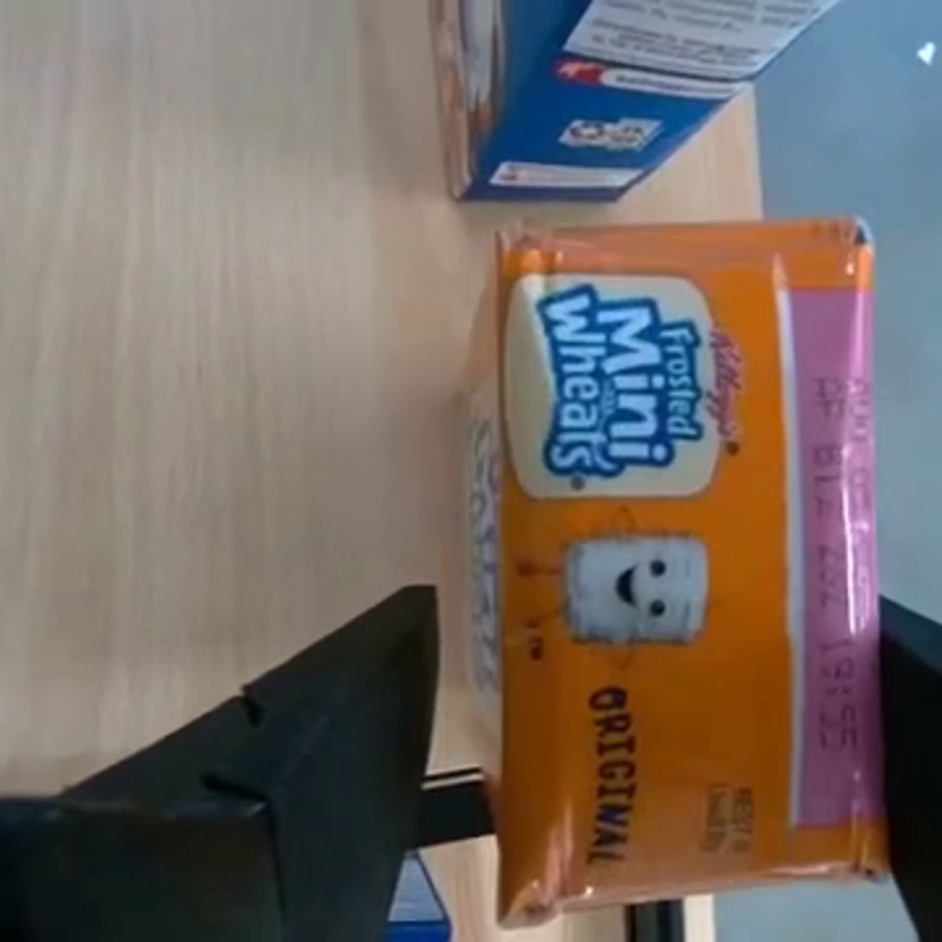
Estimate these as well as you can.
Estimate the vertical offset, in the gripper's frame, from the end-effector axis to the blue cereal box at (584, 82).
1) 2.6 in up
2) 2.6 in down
1

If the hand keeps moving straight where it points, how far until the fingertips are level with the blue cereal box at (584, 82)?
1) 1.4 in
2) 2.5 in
2

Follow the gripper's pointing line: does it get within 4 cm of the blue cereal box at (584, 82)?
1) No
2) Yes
1

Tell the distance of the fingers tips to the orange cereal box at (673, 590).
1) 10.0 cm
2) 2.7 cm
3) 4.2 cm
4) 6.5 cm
2

